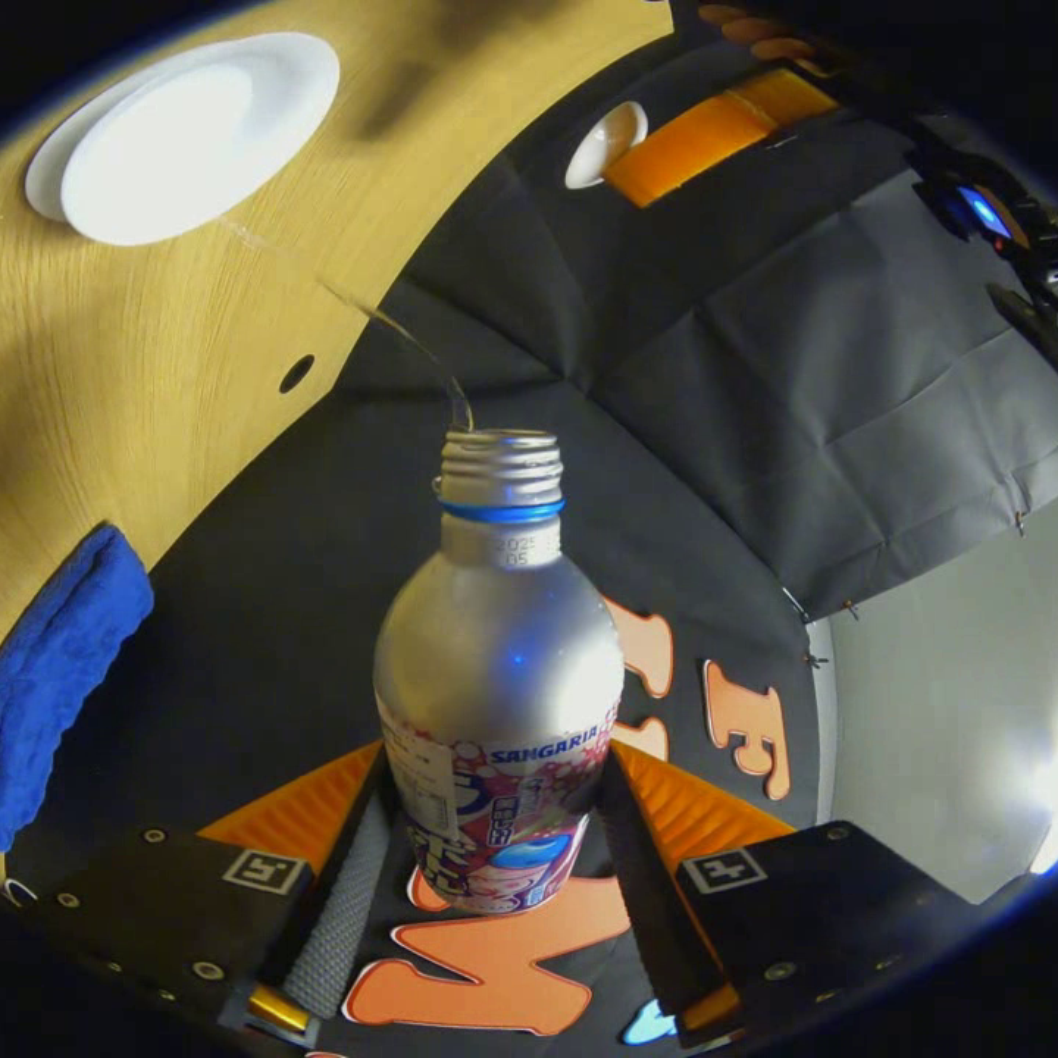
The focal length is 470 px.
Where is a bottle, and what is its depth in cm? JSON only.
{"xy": [497, 673], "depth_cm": 8.6}
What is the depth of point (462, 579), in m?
0.096
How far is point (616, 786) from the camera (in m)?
0.111
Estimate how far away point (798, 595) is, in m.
1.028
